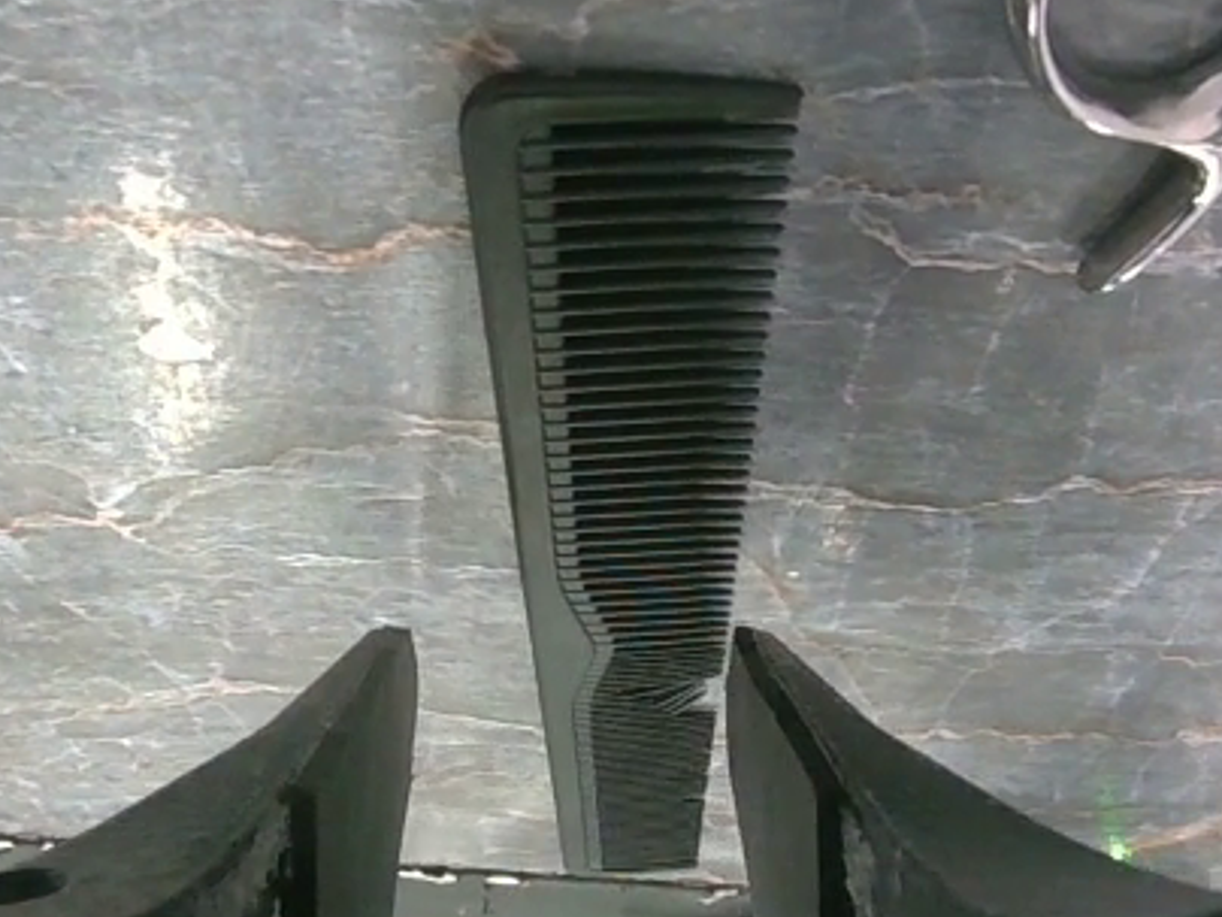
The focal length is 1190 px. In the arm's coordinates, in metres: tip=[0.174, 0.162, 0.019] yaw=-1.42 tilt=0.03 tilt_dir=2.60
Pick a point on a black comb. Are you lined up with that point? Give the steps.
Black comb: pixel (639, 452)
Going straight down, the gripper lands at: (573, 581)
Error right in the picture ≈ 0.008 m
Error up in the picture ≈ 0.026 m
Picture right, in the arm's axes = (cos(yaw), sin(yaw)) = (cos(-1.42), sin(-1.42)) = (0.150, -0.989)
Picture up, in the arm's axes = (-sin(yaw), cos(yaw)) = (0.989, 0.150)
Move = error right × picture right + error up × picture up = 0.008 × (0.150, -0.989) + 0.026 × (0.989, 0.150) = (0.027, -0.004) m
Goal = tip + move = (0.174, 0.162) + (0.027, -0.004) = (0.201, 0.158) m
Length of the move = √(0.027² + (-0.004)²) = 0.027 m
Lined up (within 0.02 m)? 0.027 ≥ 0.02, so no
